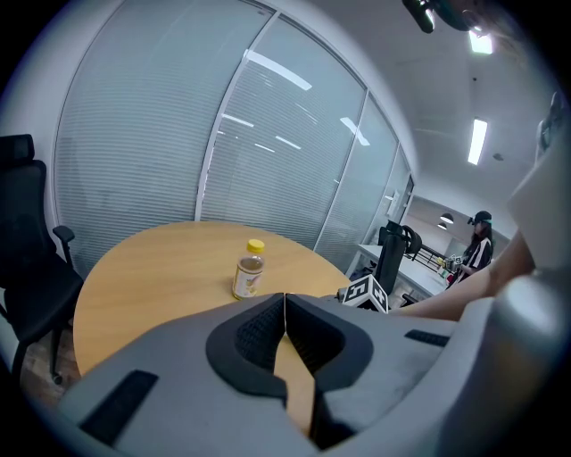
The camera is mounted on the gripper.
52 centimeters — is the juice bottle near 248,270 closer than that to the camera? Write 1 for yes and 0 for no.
1
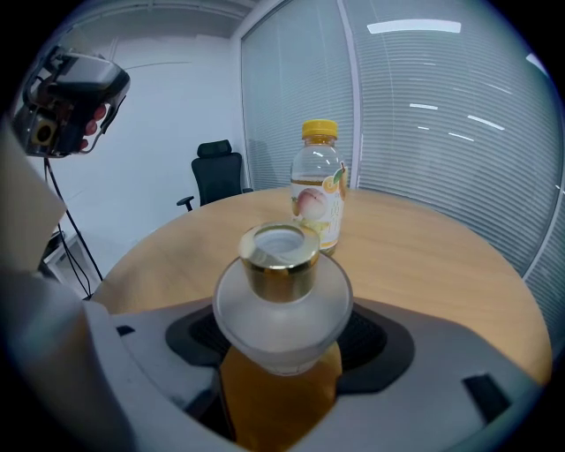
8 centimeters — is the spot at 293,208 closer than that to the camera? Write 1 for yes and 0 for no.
0
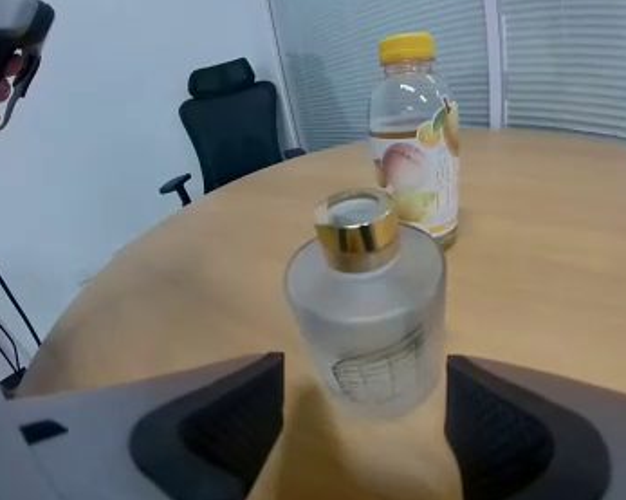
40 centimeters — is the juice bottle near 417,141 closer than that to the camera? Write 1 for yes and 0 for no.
1
